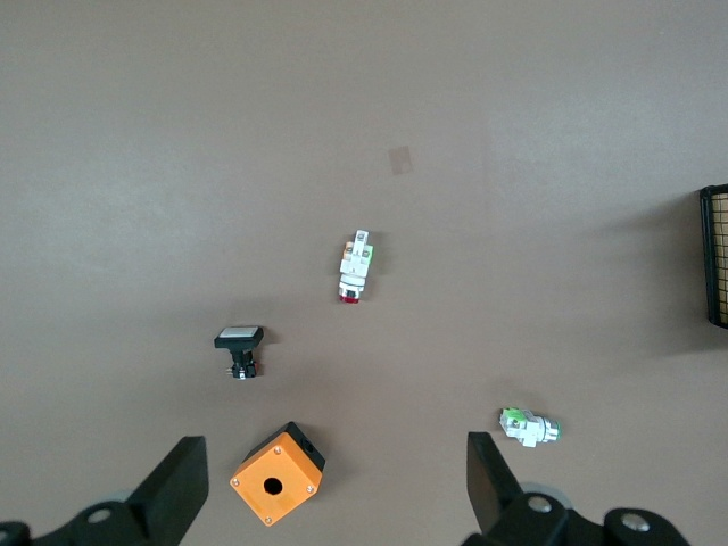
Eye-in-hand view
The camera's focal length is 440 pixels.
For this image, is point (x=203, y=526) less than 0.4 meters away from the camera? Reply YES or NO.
NO.

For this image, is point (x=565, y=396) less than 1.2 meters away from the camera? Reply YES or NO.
YES.

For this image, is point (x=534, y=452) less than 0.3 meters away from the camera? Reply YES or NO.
NO.

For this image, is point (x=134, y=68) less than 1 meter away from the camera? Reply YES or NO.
YES.

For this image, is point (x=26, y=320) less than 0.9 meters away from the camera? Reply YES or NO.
YES.

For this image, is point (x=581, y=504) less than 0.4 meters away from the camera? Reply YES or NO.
NO.

